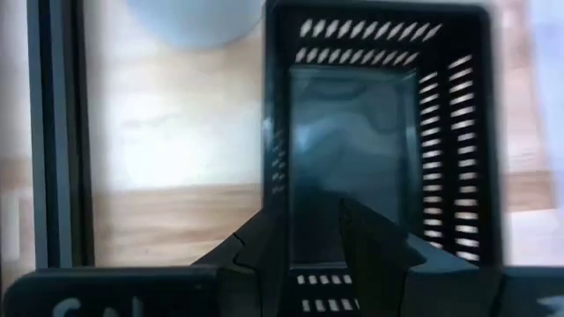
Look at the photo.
Prompt: If a conveyor moved the dark frame bar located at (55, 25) sideways until it reached the gripper, would it carry the dark frame bar left or right in the camera image?
Response: right

Prompt: From the camera's view, is it false that the dark frame bar is to the right of the gripper?
Response: yes

Prompt: With the gripper at the image centre, which of its sides is more likely to bump the top black basket located at (379, 65), right or left?
Response: right

